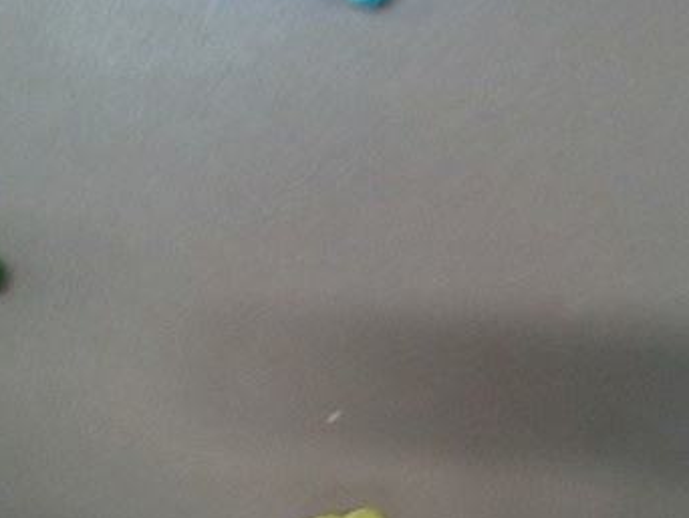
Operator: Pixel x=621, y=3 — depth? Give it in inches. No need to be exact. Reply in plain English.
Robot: The camera sees pixel x=621, y=3 at a depth of 6 in.
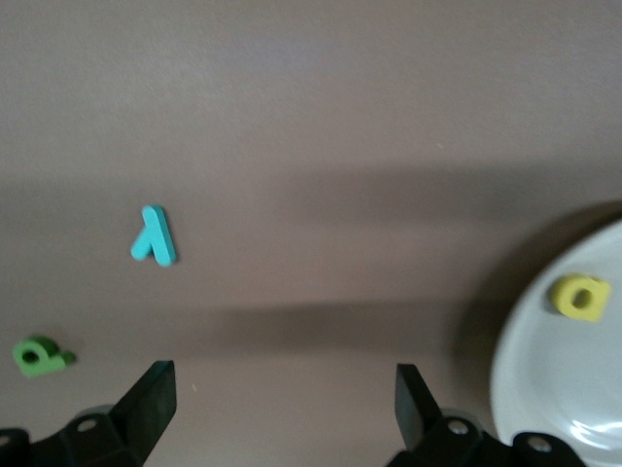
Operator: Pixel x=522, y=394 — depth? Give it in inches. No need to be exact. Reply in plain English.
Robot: The camera sees pixel x=522, y=394 at a depth of 9 in.
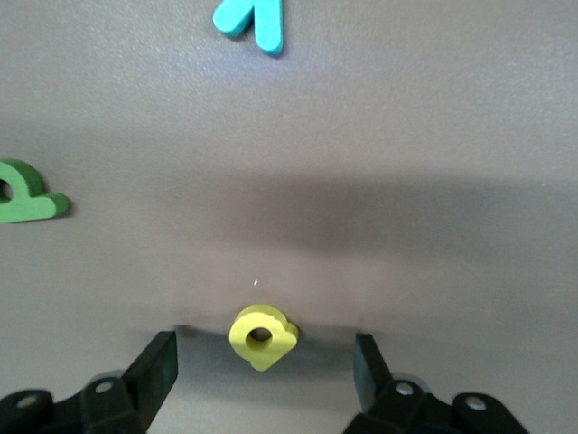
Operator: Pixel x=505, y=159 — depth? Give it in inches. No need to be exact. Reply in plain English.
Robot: The camera sees pixel x=505, y=159 at a depth of 5 in.
